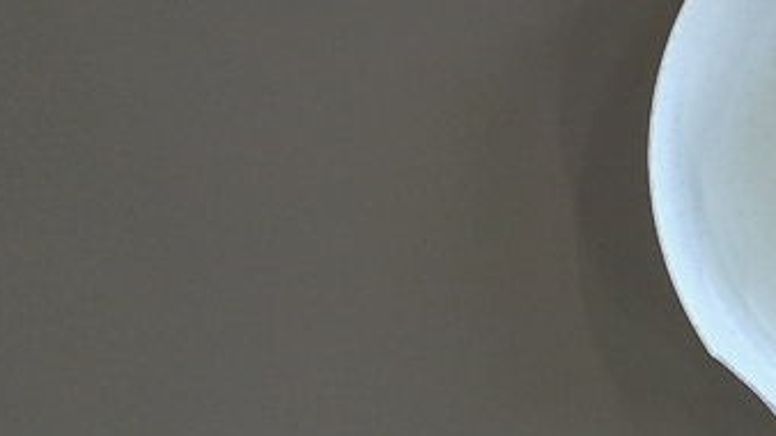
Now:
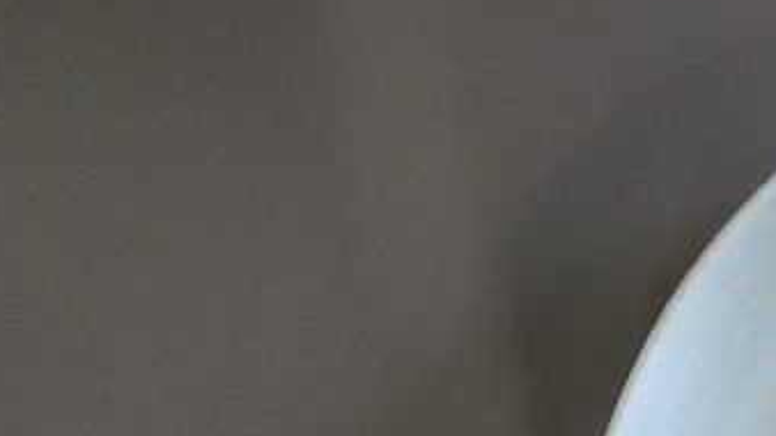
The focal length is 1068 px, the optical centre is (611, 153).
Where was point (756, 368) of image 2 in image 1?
[765, 16]
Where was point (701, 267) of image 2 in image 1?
out of view
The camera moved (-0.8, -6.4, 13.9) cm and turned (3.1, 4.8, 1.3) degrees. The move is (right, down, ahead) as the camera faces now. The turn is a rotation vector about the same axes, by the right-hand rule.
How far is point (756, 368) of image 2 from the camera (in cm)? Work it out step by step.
Same point in image 1: (765, 16)
Lens distortion: small
Without the rotation = (765, 16) rotated by (-3.1, -4.8, -1.3) degrees = (671, 73)
Disparity in y = 73 − 368 = -295 px
Pixels from centre = 73 − 153 = -80 px
Depth = (focal length × move down − pixels from centre × move ahead) / disparity = (1068 × (-6.4) − (-80) × 13.9) / (-295) = (-6835.2 − (-1112)) / (-295) = -5723.2 / (-295) = 19.4 cm
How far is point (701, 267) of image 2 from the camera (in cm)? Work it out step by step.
Same point in image 1: out of view, so can't triangulate
Estimated depth ≈ 17.6 cm
